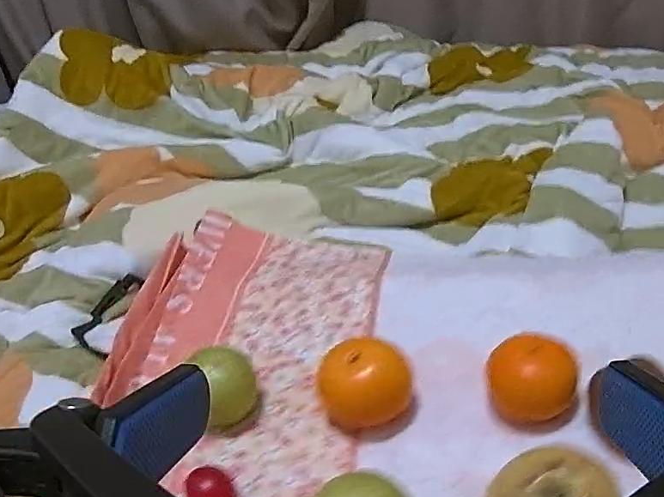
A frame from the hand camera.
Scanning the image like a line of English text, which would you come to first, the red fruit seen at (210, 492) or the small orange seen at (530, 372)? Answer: the red fruit
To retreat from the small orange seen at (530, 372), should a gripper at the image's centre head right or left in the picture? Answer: left
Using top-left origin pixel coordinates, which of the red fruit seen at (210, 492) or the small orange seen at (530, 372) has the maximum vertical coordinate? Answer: the red fruit
